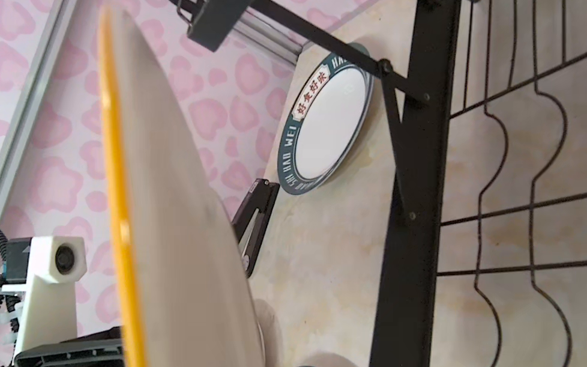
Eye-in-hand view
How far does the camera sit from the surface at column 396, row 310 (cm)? 28.2 cm
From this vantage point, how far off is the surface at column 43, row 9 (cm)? 62.8 cm
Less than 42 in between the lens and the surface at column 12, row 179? Yes
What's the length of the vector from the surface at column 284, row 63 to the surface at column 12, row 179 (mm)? 534 mm
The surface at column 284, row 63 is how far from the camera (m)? 0.838 m
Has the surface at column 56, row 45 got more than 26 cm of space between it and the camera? Yes
